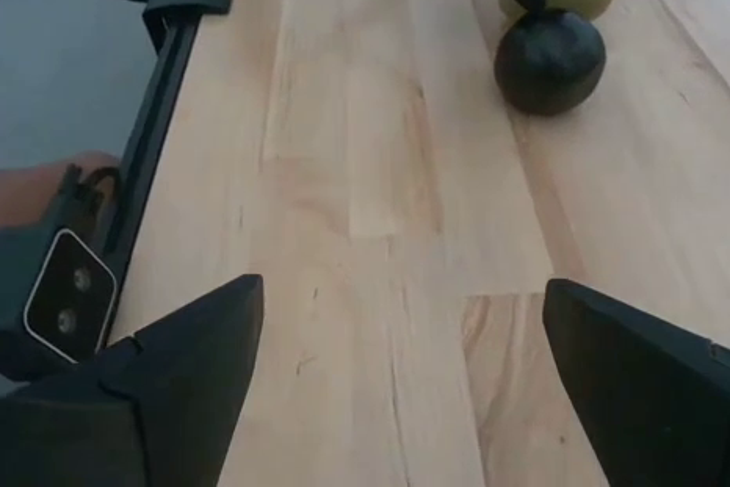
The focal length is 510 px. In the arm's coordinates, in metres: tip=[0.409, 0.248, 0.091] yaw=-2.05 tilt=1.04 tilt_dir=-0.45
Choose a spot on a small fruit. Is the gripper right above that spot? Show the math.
Small fruit: at (552, 49)
Where the gripper would land: (409, 432)
Gap right in the picture ≈ 0.082 m
Gap up in the picture ≈ 0.174 m
Picture right, in the arm's axes = (cos(yaw), sin(yaw)) = (cos(-2.05), sin(-2.05)) = (-0.461, -0.887)
Picture up, in the arm's axes = (-sin(yaw), cos(yaw)) = (0.887, -0.461)
Move = gap right × picture right + gap up × picture up = 0.082 × (-0.461, -0.887) + 0.174 × (0.887, -0.461) = (0.117, -0.153) m
New position = tip + move = (0.409, 0.248) + (0.117, -0.153) = (0.526, 0.095) m
Length of the move = √(0.117² + (-0.153)²) = 0.193 m
Lined up (within 0.02 m)? 0.193 ≥ 0.02, so no
